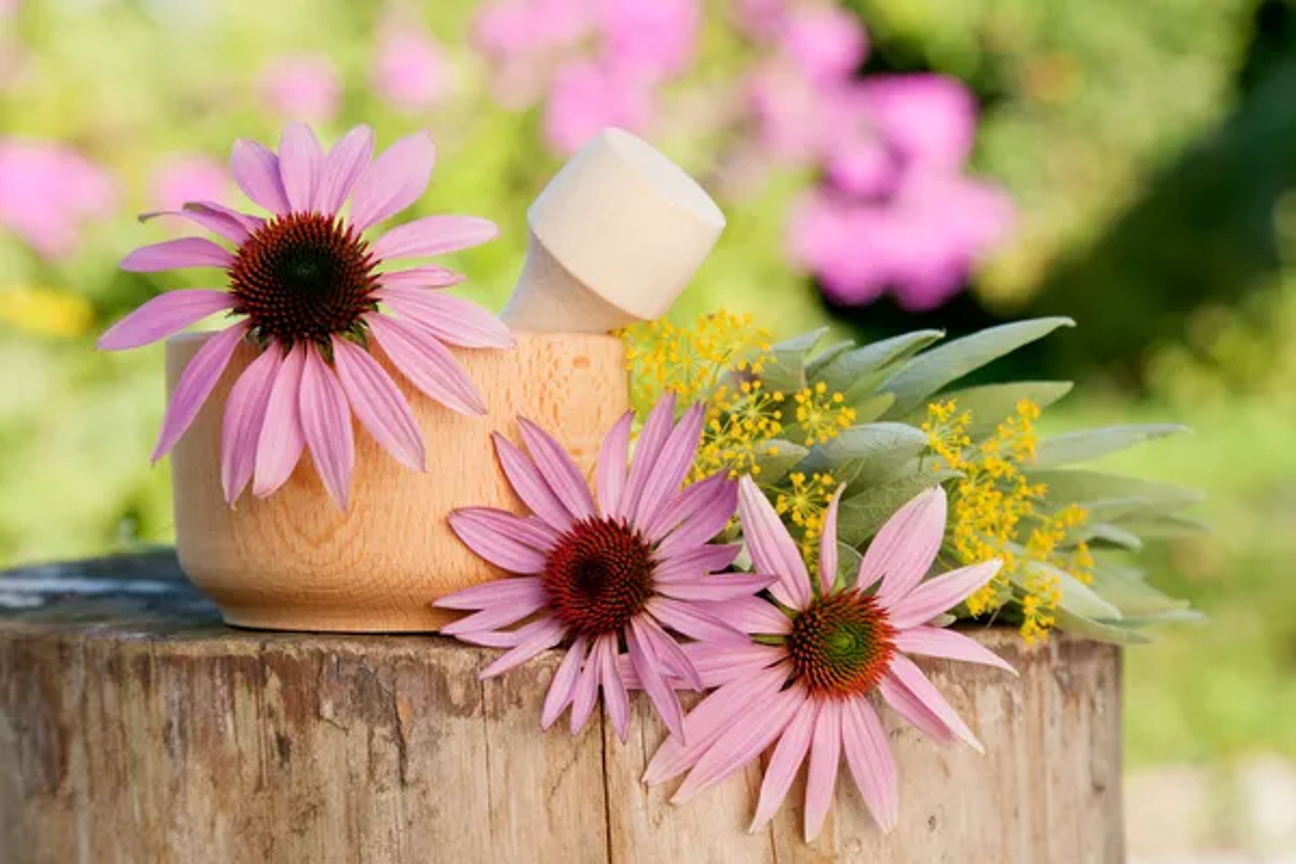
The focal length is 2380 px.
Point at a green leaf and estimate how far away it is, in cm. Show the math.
Location: (962, 359)
Endpoints: (888, 392), (1068, 318)
Apparent size = √((1068 − 888)² + (392 − 318)²) = 195 px
True size ≈ 4.9 cm
Depth = focal length × true size / apparent size = 2380 × 4.9 / 195 = 59.8 cm
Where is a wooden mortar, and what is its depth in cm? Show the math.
Location: (387, 497)
Endpoints: (189, 575), (625, 385)
Apparent size = √((625 − 189)² + (575 − 385)²) = 476 px
True size ≈ 11.2 cm
Depth = focal length × true size / apparent size = 2380 × 11.2 / 476 = 56.0 cm
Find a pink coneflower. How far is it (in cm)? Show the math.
Location: (316, 309)
Endpoints: (230, 500), (420, 132)
Apparent size = √((420 − 230)² + (500 − 132)²) = 414 px
True size ≈ 9.5 cm
Depth = focal length × true size / apparent size = 2380 × 9.5 / 414 = 54.6 cm
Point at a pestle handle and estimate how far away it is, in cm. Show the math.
Location: (612, 240)
Endpoints: (523, 329), (681, 169)
Apparent size = √((681 − 523)² + (329 − 169)²) = 225 px
True size ≈ 5.4 cm
Depth = focal length × true size / apparent size = 2380 × 5.4 / 225 = 57.1 cm
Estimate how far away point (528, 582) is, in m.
0.556
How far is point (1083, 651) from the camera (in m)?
0.603
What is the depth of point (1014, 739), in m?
0.584
